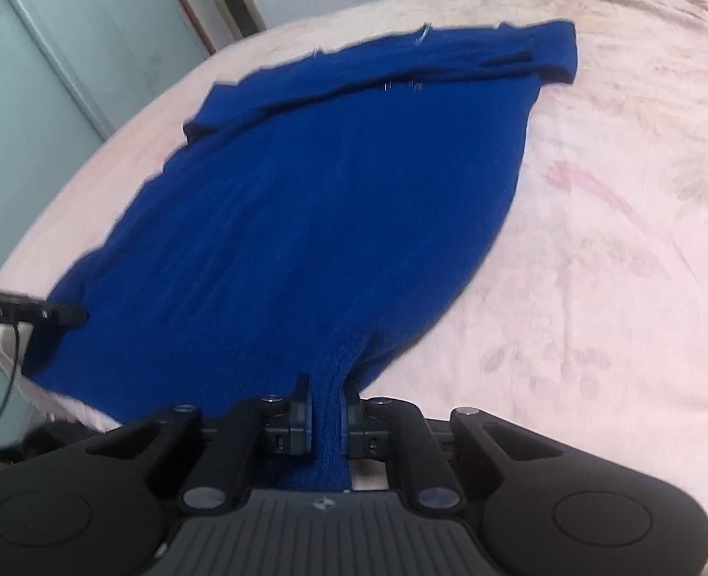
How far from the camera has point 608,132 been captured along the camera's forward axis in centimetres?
22.4

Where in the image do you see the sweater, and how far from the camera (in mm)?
(327, 208), 252 mm

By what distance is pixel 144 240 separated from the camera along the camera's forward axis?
0.309 metres

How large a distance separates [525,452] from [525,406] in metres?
0.078

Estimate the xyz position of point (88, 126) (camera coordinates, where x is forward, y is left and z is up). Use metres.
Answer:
(0.975, 0.828, 0.515)

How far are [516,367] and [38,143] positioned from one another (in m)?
1.244

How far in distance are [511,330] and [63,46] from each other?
137.9 cm

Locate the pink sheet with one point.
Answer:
[621, 250]

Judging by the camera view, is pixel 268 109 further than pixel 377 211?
Yes

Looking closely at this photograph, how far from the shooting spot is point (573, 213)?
0.637 ft

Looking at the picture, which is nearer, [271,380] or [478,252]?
[271,380]

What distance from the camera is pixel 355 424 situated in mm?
99

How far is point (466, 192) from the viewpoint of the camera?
222 mm

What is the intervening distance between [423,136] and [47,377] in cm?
34.0

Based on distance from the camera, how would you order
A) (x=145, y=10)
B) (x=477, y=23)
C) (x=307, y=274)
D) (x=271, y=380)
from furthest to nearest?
(x=145, y=10) > (x=477, y=23) > (x=307, y=274) > (x=271, y=380)

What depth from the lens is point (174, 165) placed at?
40.3 centimetres

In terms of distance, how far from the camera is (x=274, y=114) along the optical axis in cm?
40.1

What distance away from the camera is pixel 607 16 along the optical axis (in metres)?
0.361

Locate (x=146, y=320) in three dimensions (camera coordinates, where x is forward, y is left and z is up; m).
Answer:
(0.237, 0.136, -0.022)
